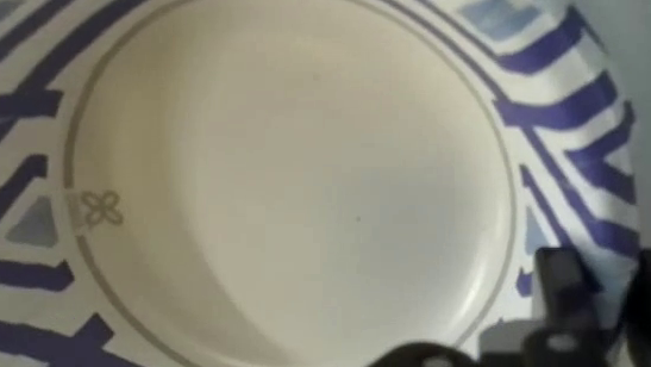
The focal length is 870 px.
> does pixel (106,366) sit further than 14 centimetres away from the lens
yes
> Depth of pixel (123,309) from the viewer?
20.2 centimetres
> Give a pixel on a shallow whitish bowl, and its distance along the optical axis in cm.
(294,155), 19.0 centimetres
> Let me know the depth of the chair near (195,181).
not found
